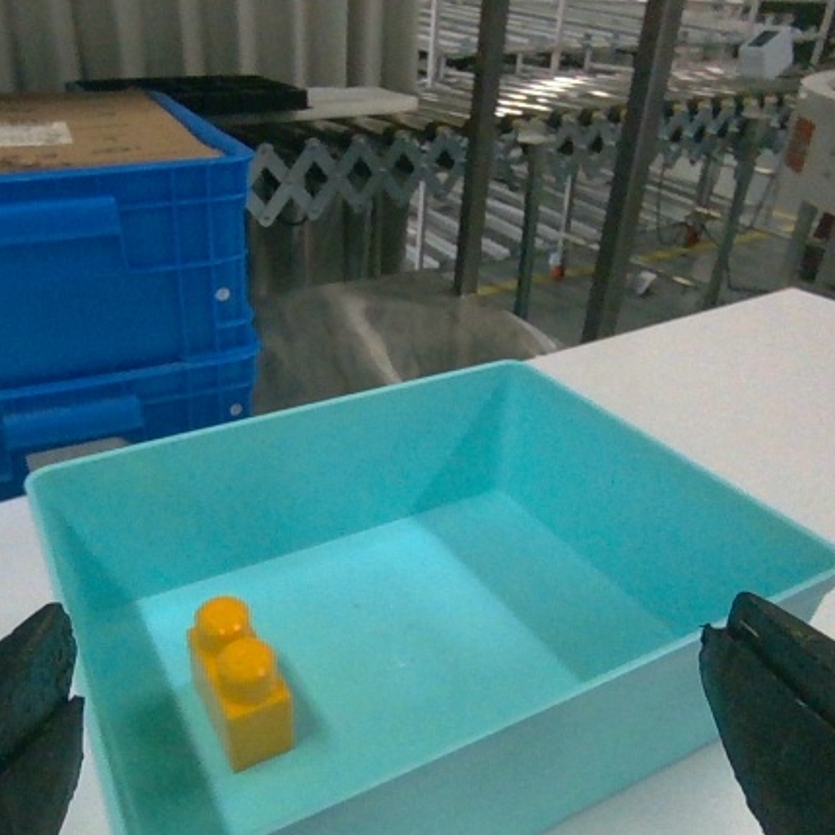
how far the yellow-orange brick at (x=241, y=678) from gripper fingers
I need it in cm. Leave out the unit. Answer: 26.5
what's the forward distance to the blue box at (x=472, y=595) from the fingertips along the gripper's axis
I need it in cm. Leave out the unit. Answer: 28.8
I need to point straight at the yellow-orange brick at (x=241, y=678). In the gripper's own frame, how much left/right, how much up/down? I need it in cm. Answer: left: 4.9, down: 19.7
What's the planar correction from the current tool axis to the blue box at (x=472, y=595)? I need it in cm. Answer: right: 7.7, down: 25.6
